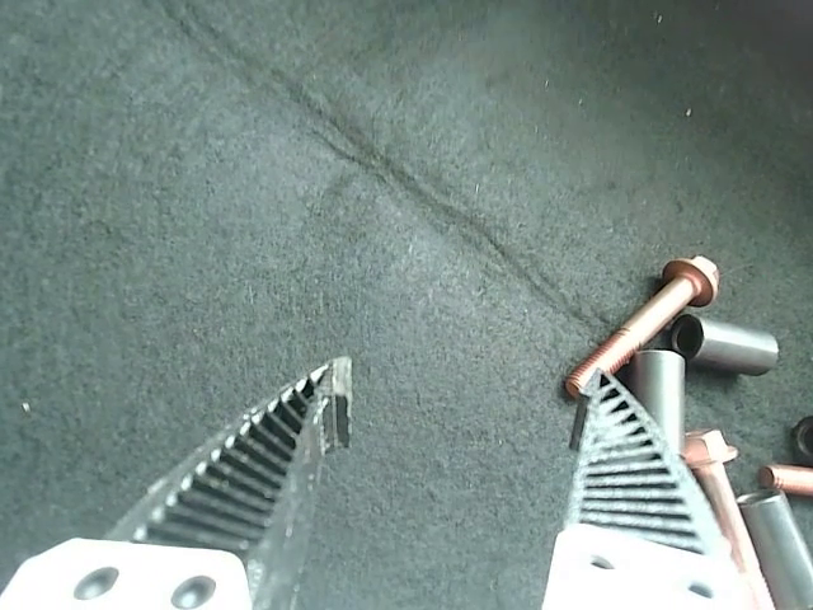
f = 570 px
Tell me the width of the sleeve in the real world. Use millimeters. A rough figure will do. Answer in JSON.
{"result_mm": 16}

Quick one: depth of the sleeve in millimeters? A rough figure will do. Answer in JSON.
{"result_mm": 192}

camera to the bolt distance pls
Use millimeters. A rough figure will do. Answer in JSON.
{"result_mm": 190}

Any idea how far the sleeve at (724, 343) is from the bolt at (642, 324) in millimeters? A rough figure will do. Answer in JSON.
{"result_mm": 29}

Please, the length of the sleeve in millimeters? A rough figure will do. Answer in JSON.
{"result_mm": 37}

